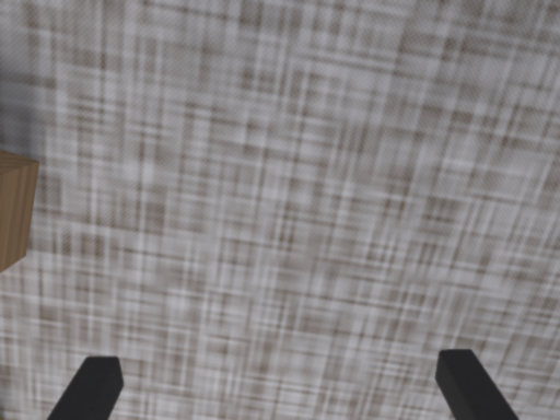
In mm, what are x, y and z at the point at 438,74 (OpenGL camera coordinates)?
(57, 49, -144)

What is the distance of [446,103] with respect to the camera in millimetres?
147

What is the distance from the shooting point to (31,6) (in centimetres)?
13.8

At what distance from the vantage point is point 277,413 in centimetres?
19.3

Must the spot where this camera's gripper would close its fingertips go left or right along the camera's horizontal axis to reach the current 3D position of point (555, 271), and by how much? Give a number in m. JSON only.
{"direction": "right", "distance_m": 0.116}

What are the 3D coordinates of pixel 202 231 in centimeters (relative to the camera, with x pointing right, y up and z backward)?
(-3.2, -0.9, -16.4)

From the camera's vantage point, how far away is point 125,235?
0.16m

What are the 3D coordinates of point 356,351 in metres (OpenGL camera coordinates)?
(0.034, -0.064, -0.181)

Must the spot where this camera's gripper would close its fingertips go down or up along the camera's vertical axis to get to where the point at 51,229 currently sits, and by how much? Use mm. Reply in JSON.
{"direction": "up", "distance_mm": 29}

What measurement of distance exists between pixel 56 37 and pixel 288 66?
0.08 m

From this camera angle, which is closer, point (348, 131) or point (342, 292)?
point (348, 131)

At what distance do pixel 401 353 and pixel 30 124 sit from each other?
0.18 metres

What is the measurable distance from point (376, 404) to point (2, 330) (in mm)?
175

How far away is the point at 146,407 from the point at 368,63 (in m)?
0.18

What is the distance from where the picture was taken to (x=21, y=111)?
0.15 m

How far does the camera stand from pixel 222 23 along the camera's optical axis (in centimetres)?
13.9

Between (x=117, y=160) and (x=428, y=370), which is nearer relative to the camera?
(x=117, y=160)

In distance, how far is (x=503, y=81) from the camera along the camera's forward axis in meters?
0.14

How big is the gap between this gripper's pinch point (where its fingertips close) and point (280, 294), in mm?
80

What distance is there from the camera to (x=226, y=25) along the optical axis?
140mm

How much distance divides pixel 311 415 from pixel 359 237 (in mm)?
94

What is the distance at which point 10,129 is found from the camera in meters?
0.15

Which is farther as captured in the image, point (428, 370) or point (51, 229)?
point (428, 370)

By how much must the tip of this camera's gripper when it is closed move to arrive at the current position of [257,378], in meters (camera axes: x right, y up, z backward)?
(-0.010, -0.042, -0.094)

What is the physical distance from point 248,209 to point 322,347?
0.07 meters
